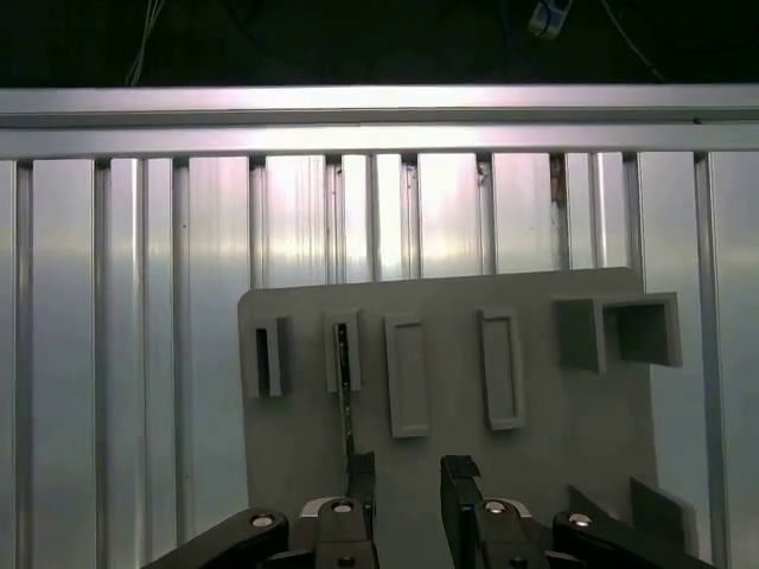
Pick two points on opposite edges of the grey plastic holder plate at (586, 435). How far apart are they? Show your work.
Real span ~ 20.6 cm
Opposite edges: (246, 435), (649, 410)
Span in pixels = sqrt((649 - 246)**2 + (435 - 410)**2) = 404 px
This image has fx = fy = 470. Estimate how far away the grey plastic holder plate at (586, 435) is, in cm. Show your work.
Distance from the camera = focal length * real span / span in pixels = 470 * 20.6 / 404 = 24.0 cm
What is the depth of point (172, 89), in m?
0.245
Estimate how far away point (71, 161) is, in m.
0.242
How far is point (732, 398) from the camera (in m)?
0.249
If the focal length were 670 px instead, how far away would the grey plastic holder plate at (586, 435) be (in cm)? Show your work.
Distance from the camera = focal length * real span / span in pixels = 670 * 20.6 / 404 = 34.2 cm
